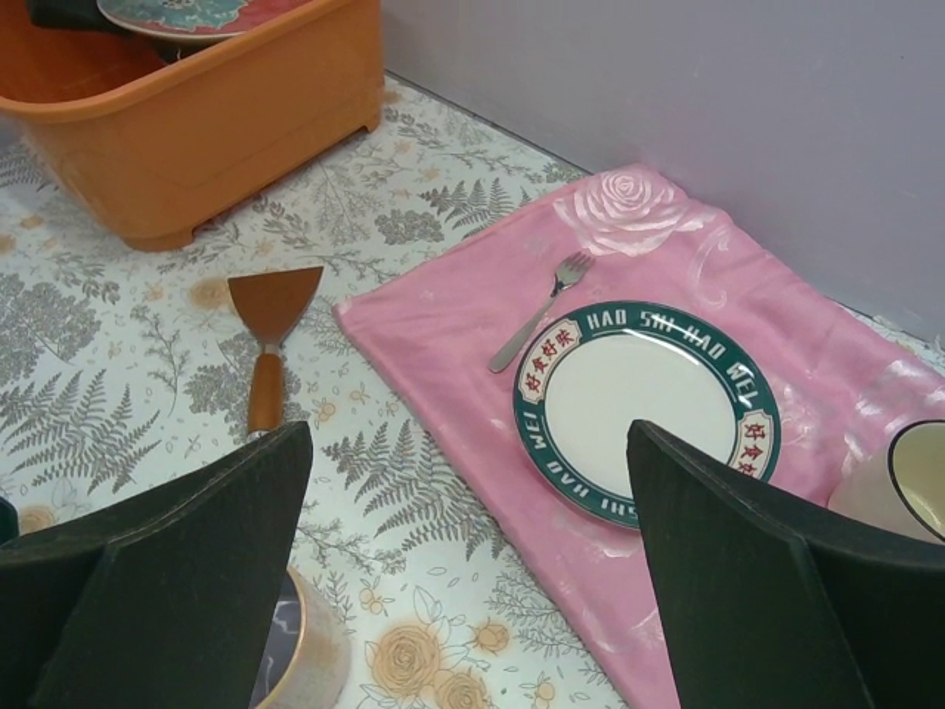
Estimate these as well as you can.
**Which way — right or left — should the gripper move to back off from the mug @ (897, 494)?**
left

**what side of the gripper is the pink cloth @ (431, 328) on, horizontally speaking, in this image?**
left

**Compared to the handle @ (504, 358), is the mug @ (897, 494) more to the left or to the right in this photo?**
right

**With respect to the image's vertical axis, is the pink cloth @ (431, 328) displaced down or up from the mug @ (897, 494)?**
up

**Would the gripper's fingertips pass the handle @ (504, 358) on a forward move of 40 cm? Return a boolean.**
true

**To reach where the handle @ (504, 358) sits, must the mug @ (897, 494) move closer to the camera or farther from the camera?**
farther

